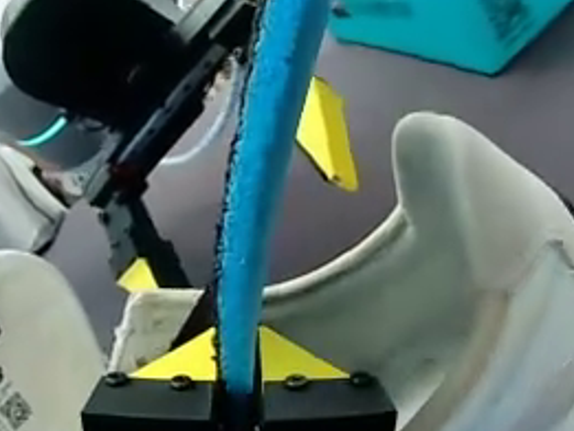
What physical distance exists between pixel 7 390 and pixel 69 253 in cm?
58.4

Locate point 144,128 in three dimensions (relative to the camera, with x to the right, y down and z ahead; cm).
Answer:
(-7.1, -4.3, 22.1)

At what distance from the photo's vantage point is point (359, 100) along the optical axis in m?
0.435

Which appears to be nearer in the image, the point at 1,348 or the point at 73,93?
the point at 1,348

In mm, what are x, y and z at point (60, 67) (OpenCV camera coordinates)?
(-104, -67, 188)

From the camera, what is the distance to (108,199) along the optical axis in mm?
224

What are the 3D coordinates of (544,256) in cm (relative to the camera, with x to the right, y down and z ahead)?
(6.2, 1.1, 9.9)

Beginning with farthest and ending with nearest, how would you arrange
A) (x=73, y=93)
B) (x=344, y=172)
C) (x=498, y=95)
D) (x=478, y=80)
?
(x=478, y=80) > (x=498, y=95) > (x=73, y=93) > (x=344, y=172)

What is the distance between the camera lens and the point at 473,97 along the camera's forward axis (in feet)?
1.048

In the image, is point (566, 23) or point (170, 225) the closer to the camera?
point (566, 23)

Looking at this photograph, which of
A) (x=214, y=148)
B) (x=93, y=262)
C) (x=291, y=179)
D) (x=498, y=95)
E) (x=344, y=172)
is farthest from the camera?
(x=214, y=148)

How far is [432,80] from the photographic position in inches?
14.81

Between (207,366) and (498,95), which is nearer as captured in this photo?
(207,366)

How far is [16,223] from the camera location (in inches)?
32.35

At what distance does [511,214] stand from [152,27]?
0.177 m

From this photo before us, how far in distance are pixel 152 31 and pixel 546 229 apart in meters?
0.187

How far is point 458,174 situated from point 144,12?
162mm

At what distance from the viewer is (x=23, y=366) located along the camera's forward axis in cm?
10.7

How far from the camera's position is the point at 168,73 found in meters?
0.214

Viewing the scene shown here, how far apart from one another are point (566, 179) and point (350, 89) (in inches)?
11.37

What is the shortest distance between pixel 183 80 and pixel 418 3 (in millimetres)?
229

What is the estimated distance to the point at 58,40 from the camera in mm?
177

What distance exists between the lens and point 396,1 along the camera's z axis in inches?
14.53
